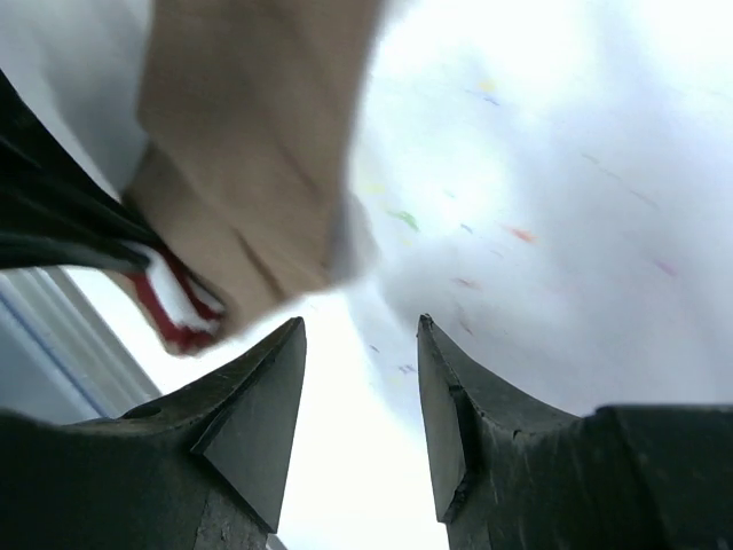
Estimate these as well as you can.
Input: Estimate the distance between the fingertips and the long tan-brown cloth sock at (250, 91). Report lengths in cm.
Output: 9.1 cm.
